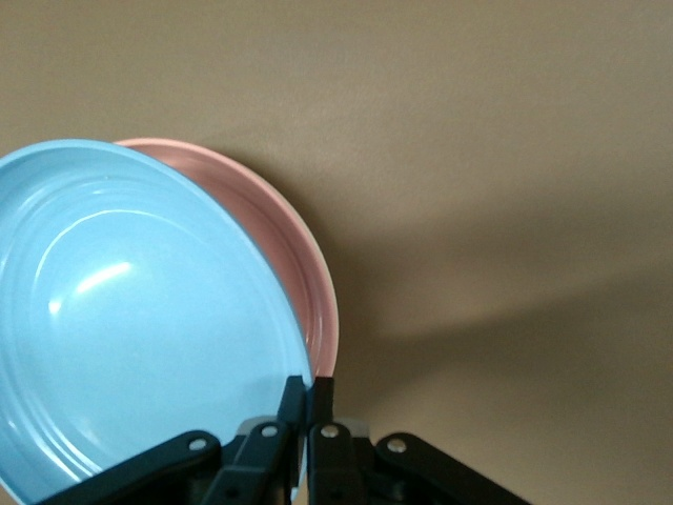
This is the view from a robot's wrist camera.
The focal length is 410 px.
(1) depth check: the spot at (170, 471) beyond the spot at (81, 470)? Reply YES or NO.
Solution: NO
